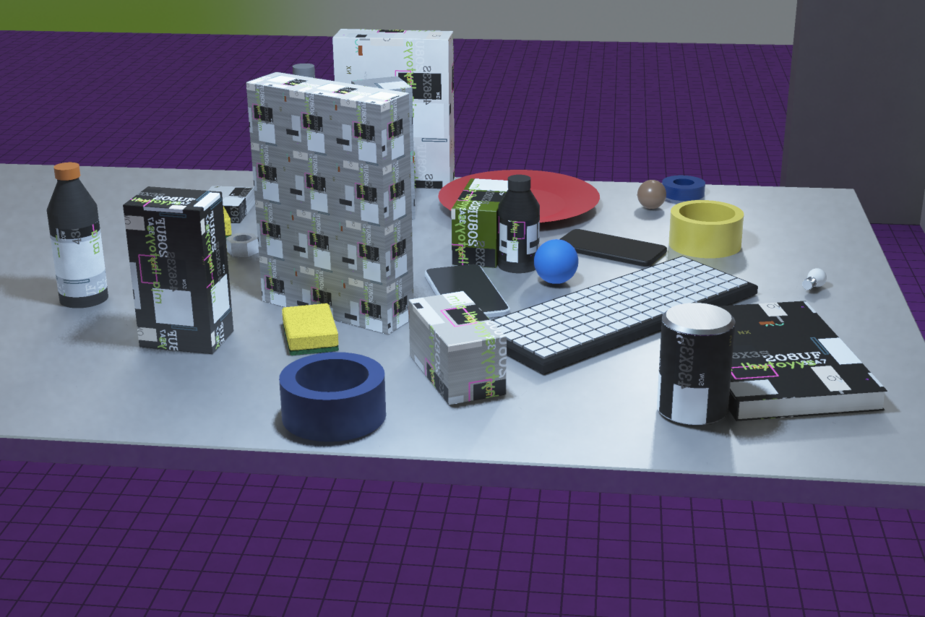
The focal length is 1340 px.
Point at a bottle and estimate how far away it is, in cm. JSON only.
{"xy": [76, 240], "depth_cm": 163.3}
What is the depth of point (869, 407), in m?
1.409
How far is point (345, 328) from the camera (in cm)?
160.8
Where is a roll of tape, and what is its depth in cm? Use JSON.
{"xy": [334, 407], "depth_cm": 134.3}
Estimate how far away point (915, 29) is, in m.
3.708
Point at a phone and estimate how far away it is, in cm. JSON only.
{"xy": [614, 247], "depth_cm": 182.1}
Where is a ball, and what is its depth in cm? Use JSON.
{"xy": [651, 194], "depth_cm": 195.7}
